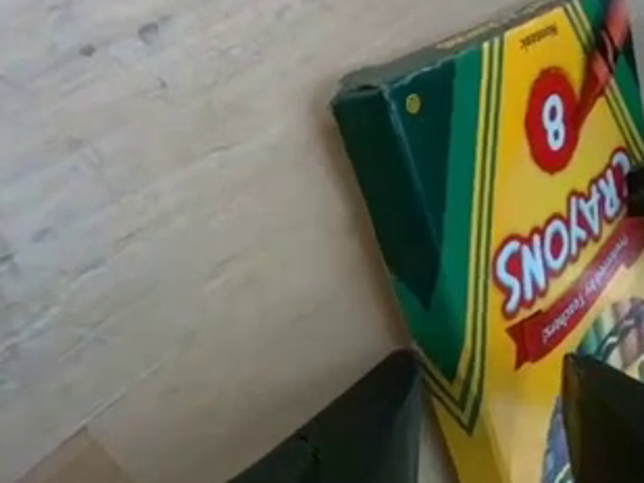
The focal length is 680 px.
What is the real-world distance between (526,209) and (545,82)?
0.074ft

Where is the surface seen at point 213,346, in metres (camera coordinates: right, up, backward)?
(-0.014, -0.014, -0.091)

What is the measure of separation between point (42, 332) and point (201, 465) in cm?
2.7

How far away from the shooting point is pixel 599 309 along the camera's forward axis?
129 millimetres

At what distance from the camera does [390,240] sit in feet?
0.33

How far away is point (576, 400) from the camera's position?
9.2 centimetres

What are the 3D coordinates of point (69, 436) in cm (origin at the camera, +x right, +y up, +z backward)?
(-2.8, -2.2, -8.1)

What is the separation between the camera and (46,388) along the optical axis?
0.261 feet

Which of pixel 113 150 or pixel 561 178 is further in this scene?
pixel 561 178

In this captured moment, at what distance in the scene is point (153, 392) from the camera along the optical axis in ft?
0.28

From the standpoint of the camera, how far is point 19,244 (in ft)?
0.25

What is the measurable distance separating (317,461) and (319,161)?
4.5 centimetres

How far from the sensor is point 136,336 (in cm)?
8.5

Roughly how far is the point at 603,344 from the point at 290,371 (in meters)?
0.07

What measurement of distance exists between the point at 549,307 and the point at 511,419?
0.02 m

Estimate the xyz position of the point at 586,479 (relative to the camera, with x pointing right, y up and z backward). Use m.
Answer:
(0.036, -0.033, -0.088)

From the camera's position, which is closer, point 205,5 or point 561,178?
point 205,5

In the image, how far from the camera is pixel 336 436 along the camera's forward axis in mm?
75

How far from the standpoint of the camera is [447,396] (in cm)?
10.7
